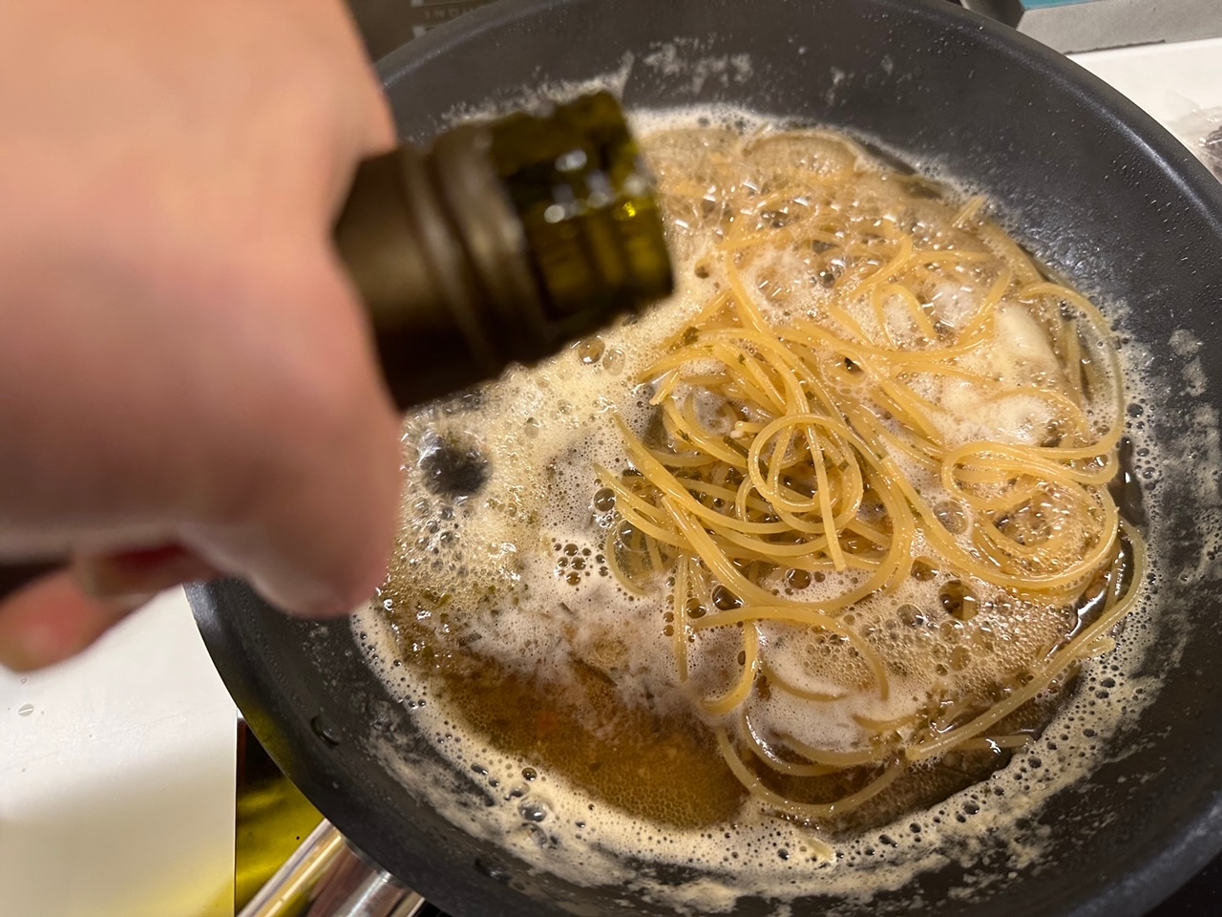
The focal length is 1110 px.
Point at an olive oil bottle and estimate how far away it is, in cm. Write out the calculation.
Location: (501, 245)
Edges: (369, 310), (645, 171)
Size in the image = sqrt((645 - 369)^2 + (310 - 171)^2) = 309 px
Real size: about 4.3 cm
Depth = focal length * real size / size in the image = 1110 * 4.3 / 309 = 15.4 cm
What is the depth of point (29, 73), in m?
0.137
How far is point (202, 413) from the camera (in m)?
0.141
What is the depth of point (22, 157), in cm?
13.3
